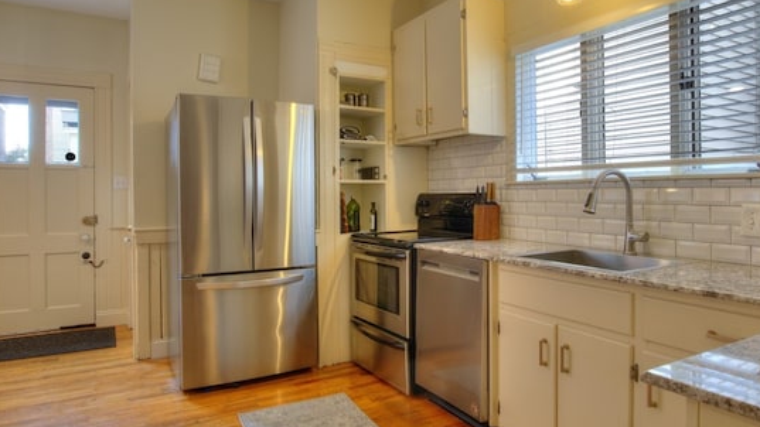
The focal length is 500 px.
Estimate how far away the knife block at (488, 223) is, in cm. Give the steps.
Endpoints: (486, 202), (486, 240)
Actual span: about 23.3 cm
Apparent span = 240 - 202 = 38 px
Depth = focal length * actual span / apparent span = 500 * 23.3 / 38 = 306.6 cm
